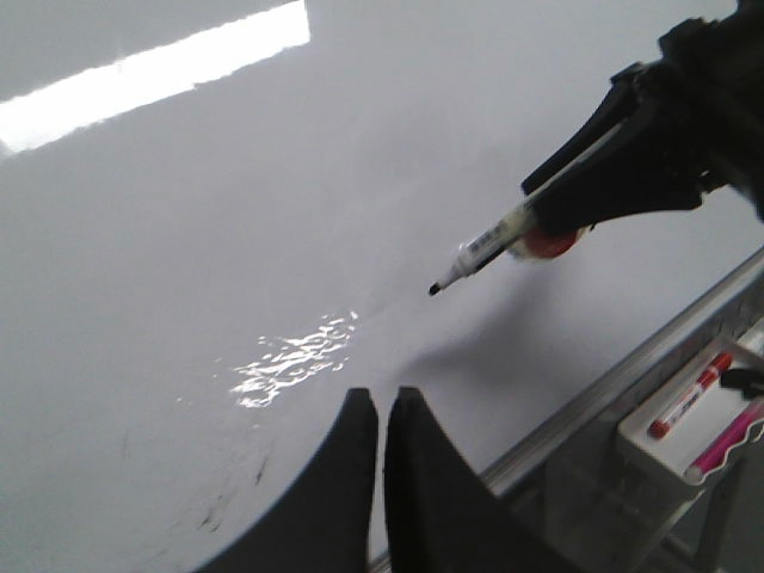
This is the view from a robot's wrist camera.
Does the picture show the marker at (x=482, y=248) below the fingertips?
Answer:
No.
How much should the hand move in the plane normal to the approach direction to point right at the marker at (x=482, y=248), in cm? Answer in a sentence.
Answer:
The sideways and vertical offset from the gripper's axis to the marker at (x=482, y=248) is 5.5 centimeters to the right and 2.8 centimeters down.
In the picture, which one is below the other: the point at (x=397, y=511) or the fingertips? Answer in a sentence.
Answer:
The point at (x=397, y=511) appears below the fingertips in the picture.
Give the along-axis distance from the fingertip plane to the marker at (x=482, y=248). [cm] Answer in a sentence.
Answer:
Only counting the approach direction, the marker at (x=482, y=248) is forward of the fingertip plane by 18.8 centimeters.
